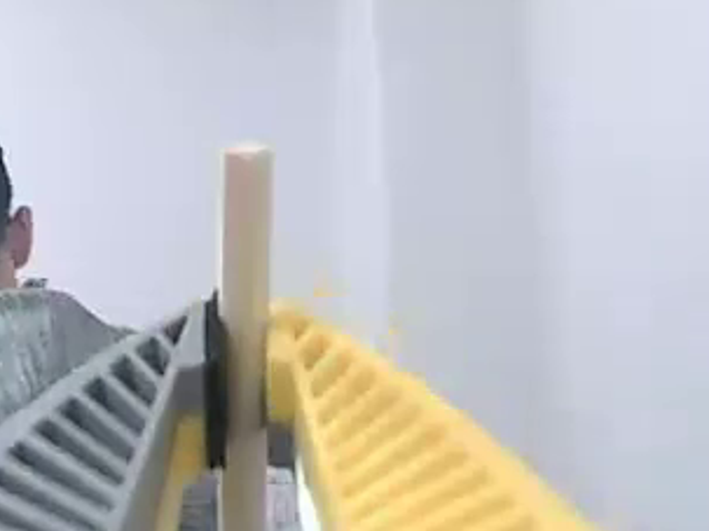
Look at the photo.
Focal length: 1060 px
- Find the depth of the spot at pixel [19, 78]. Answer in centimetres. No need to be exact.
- It's 173 centimetres away.
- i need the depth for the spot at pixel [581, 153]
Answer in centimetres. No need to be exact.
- 133 centimetres.
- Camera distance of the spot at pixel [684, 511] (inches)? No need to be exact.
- The camera is 47 inches from the spot at pixel [684, 511].
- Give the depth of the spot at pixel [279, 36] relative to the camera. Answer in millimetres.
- 1755 millimetres.
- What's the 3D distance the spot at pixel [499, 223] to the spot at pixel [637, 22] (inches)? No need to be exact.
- Around 15 inches.
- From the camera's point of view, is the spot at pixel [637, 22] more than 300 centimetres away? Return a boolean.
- false
